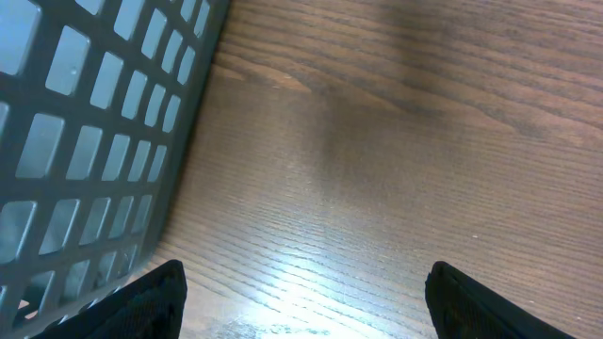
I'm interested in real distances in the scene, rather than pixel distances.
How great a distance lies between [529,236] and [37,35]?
0.30m

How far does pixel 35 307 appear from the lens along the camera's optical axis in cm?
14.8

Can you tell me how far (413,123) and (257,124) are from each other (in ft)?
0.42

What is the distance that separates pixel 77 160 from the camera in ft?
0.47

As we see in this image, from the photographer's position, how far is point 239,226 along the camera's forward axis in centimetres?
25.6

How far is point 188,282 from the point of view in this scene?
0.26 m

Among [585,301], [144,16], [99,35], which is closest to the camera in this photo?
[99,35]

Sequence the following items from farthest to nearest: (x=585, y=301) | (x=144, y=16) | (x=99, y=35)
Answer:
1. (x=585, y=301)
2. (x=144, y=16)
3. (x=99, y=35)

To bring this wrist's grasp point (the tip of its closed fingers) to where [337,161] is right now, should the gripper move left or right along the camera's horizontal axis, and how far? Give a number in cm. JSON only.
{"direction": "right", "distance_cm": 2.9}

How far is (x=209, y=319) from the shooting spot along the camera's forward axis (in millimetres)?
253

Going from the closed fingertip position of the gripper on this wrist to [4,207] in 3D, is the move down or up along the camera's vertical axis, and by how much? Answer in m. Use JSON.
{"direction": "up", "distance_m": 0.019}

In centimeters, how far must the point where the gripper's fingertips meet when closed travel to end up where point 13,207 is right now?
11.6

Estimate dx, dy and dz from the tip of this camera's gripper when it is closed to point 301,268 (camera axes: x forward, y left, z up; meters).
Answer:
(0.150, 0.000, -0.046)

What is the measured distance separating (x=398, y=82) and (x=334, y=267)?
6.19 inches

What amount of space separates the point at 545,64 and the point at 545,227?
0.406 feet

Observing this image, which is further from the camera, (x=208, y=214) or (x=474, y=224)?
(x=208, y=214)

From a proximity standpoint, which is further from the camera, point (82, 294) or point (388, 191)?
point (388, 191)

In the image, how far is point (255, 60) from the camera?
0.873 feet

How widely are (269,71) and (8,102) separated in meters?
0.18

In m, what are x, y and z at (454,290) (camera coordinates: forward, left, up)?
(0.079, -0.039, -0.031)

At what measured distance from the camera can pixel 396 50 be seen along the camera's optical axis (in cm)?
24.9

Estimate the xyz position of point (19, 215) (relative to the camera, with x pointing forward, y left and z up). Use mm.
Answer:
(121, 114, -18)

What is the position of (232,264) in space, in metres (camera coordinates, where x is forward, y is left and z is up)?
(0.254, 0.059, -0.078)

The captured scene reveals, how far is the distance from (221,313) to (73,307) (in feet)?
0.36

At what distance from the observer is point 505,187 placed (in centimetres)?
22.9

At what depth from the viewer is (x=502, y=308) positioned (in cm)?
6.5

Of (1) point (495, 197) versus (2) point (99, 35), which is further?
(1) point (495, 197)
